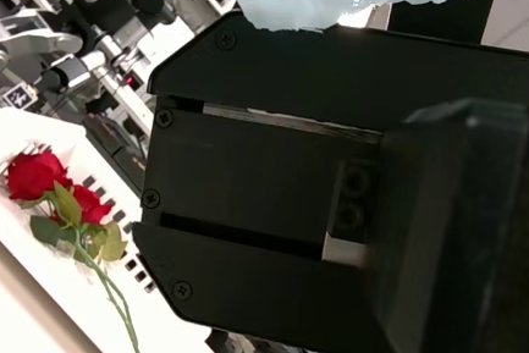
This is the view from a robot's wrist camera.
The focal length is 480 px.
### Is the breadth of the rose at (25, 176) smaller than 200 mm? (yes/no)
Yes.

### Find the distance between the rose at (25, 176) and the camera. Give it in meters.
I'd estimate 0.644 m.

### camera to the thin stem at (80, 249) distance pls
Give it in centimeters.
It's about 67.1 cm away.

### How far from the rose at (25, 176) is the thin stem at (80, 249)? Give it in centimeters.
That's roughly 12.3 cm.

